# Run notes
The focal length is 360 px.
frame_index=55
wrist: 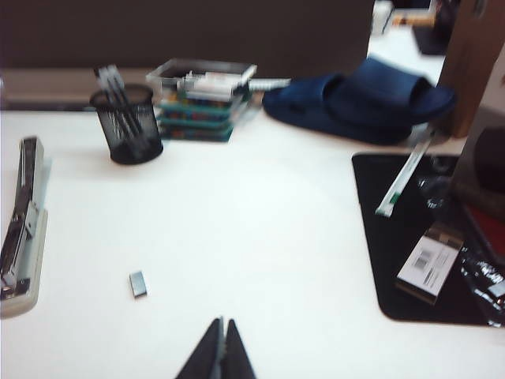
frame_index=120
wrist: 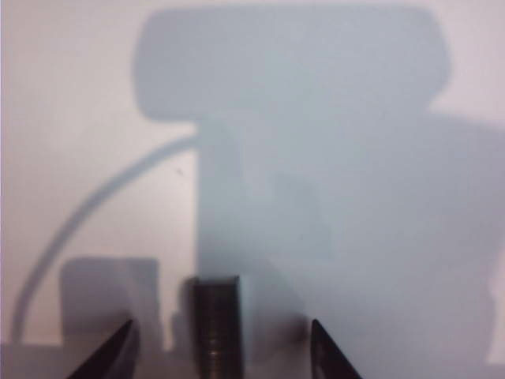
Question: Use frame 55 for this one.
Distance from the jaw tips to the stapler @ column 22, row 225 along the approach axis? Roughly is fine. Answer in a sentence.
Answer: Projected onto the approach axis, the distance from the fingertips to the stapler @ column 22, row 225 comes to 26 cm.

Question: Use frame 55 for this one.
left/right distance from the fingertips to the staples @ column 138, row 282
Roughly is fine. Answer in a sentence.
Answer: Centering the tool tip on the staples @ column 138, row 282 calls for a sideways translation of 12 cm to the left.

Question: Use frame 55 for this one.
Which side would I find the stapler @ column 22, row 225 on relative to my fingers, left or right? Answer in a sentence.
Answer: Compared with the jaws, the stapler @ column 22, row 225 is off to the left.

